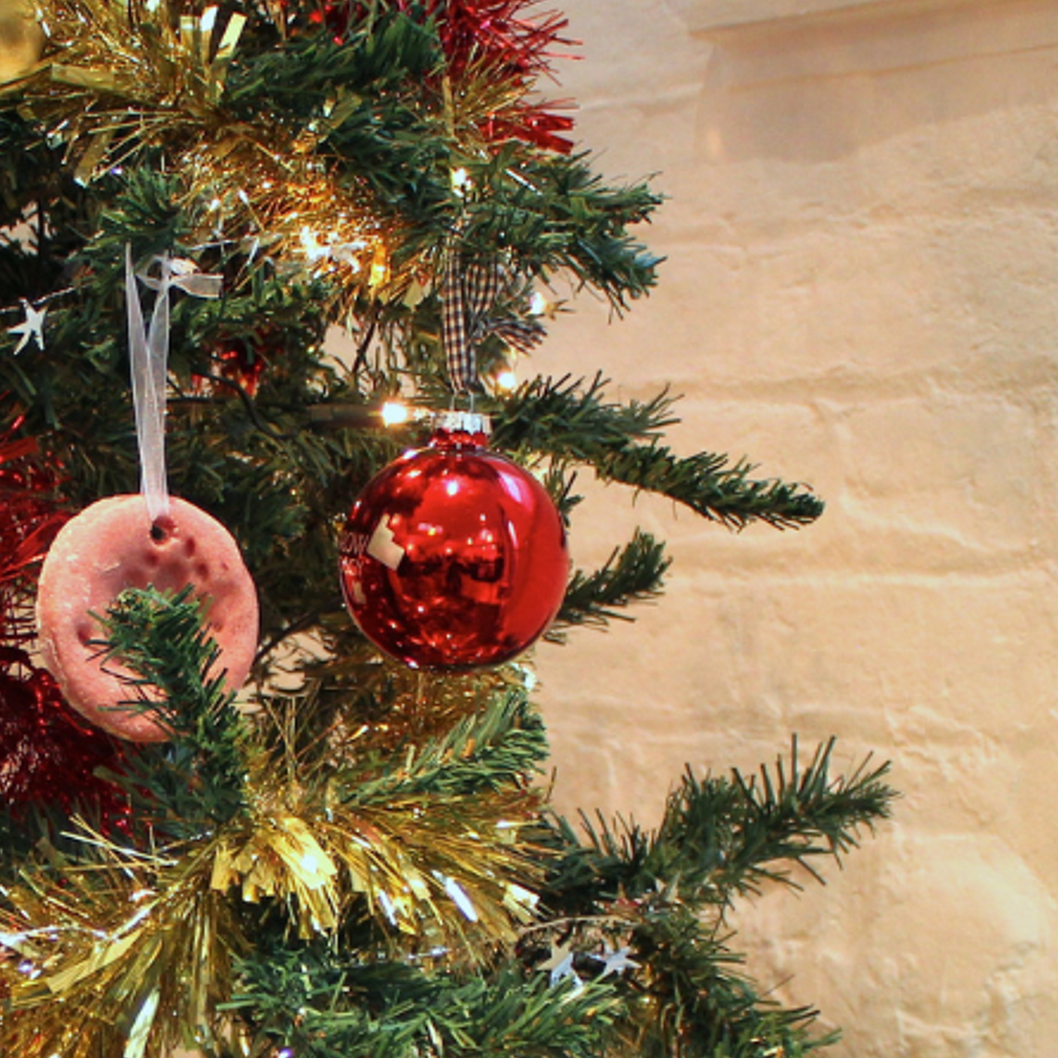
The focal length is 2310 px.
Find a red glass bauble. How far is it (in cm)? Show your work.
Position in the image: (455, 557)
Edges: (441, 671), (471, 419)
Span in pixels = √((471 − 441)² + (671 − 419)²) = 254 px
Actual span ≈ 7.5 cm
Depth = focal length × actual span / span in pixels = 2310 × 7.5 / 254 = 68.2 cm
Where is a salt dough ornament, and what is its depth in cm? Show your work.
Position in the image: (139, 564)
Edges: (60, 688), (212, 519)
Span in pixels = √((212 − 60)² + (688 − 519)²) = 227 px
Actual span ≈ 6.4 cm
Depth = focal length × actual span / span in pixels = 2310 × 6.4 / 227 = 65.1 cm
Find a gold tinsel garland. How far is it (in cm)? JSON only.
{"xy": [46, 961], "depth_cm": 63.2}
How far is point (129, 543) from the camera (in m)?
0.65
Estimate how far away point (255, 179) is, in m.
0.69
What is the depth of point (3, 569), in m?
0.70
